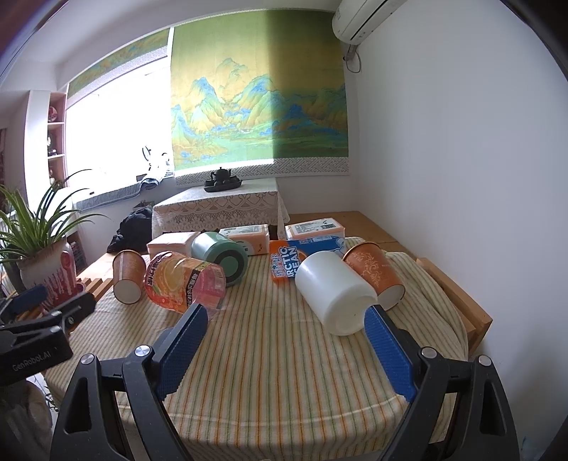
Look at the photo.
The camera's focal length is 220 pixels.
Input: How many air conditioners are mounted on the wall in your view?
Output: One
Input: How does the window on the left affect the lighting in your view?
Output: Bright daylight comes through it, leaving that part of the window washed out to white.
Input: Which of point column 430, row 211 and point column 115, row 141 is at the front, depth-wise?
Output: point column 430, row 211
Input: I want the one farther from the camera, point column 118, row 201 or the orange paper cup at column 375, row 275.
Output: Point column 118, row 201 is further.
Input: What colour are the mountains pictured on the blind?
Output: Blue
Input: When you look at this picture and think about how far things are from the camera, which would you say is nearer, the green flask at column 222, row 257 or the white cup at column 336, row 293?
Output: It looks like the white cup is nearer.
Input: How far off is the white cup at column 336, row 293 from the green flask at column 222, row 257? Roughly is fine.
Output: Just about 19 centimetres.
